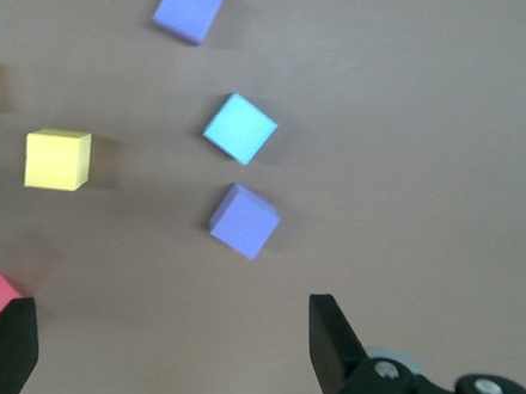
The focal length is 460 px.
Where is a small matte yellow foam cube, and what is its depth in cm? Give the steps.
Location: (55, 152)
Edge pixels: (26, 157), (88, 162)
Apparent size = √((88 − 26)² + (162 − 157)²) = 62 px
True size ≈ 7.2 cm
Distance = focal length × true size ÷ apparent size = 460 × 7.2 ÷ 62 = 53.4 cm
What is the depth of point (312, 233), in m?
0.603
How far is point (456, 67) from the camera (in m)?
0.574
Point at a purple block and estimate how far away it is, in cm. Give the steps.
Location: (244, 220)
Edge pixels: (220, 205), (268, 237)
Apparent size = √((268 − 220)² + (237 − 205)²) = 58 px
True size ≈ 6.7 cm
Distance = focal length × true size ÷ apparent size = 460 × 6.7 ÷ 58 = 53.1 cm
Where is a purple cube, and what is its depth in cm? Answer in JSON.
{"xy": [189, 7], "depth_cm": 51.9}
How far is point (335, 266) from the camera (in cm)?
60.6
